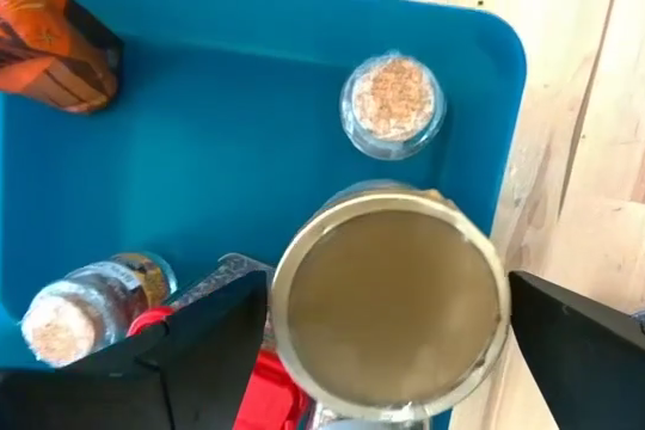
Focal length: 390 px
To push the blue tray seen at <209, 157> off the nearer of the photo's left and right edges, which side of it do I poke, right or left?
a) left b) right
b) right
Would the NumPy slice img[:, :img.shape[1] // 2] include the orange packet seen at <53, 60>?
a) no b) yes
b) yes
